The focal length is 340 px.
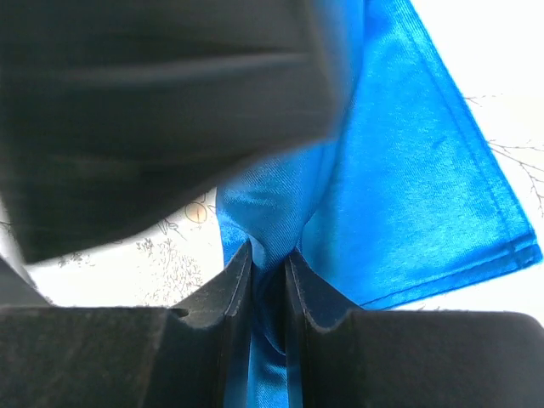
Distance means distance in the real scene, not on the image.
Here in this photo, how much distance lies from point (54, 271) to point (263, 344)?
0.560 feet

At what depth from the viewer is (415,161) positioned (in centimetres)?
12.7

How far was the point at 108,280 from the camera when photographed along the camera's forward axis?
8.13 inches

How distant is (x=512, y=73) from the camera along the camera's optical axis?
0.361 feet

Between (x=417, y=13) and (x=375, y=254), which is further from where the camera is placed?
(x=375, y=254)

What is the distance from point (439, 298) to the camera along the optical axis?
13.9 centimetres

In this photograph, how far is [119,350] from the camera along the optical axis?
3.1cm

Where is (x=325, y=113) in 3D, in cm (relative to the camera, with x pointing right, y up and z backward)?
(1.4, 2.5, -8.9)

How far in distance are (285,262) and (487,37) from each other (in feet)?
0.333

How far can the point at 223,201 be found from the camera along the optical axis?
0.131 metres

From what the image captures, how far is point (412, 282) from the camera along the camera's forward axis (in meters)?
0.138

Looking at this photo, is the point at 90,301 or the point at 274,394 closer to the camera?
the point at 274,394

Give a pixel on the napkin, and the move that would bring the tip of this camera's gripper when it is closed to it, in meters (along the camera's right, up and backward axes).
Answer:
[408,187], offset (0.055, 0.027, 0.019)

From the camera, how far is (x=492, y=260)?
12.6 cm

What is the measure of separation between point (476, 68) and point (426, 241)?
0.065 metres

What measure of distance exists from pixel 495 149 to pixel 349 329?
0.375 ft

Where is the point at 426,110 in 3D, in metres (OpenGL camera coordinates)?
(0.057, 0.036, -0.122)

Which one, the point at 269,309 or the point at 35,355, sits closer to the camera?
the point at 35,355
